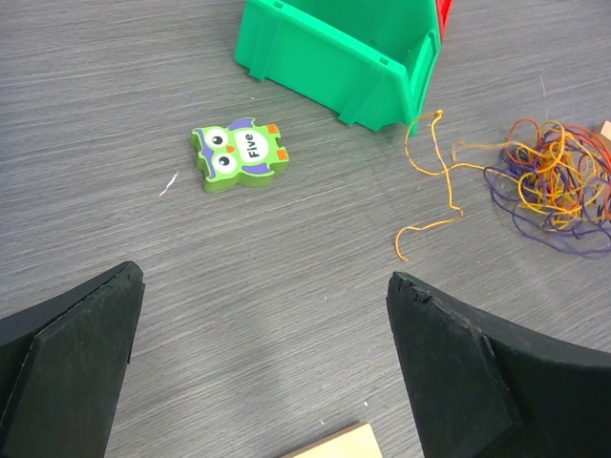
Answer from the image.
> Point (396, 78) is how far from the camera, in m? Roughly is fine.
0.32 metres
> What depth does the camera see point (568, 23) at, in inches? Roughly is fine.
22 inches
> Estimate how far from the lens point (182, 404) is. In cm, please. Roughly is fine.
26 centimetres
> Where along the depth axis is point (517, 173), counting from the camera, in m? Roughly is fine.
0.42 metres
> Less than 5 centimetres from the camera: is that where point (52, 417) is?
no
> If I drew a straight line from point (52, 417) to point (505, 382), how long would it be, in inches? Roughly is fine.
4 inches
